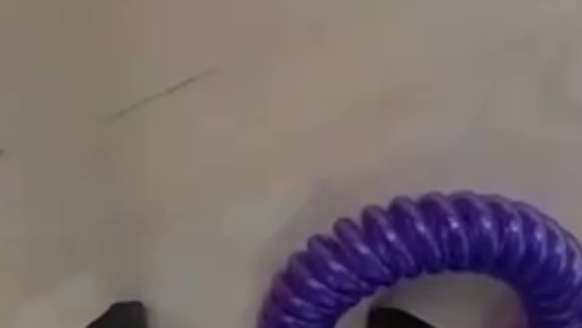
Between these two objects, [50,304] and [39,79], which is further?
[50,304]

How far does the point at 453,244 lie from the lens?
96 millimetres

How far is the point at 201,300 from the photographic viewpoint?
4.47 inches

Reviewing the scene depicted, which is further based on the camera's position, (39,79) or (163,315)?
(163,315)

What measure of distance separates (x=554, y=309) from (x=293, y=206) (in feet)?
0.13

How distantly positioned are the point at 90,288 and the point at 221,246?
0.02m

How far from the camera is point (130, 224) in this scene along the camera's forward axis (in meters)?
0.10

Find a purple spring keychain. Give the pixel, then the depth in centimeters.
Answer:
[469,233], 9.6 centimeters

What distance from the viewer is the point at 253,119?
0.314ft

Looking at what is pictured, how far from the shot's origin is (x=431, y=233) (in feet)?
0.32

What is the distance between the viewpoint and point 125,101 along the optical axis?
9.2cm

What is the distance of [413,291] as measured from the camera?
107mm

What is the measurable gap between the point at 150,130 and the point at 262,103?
0.050 feet

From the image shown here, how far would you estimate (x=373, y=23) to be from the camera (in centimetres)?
9.0

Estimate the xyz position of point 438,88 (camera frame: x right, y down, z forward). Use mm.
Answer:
(18, -9, 95)

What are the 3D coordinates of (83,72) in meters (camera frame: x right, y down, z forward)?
(-0.026, -0.011, 0.089)

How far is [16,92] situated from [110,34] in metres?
0.01
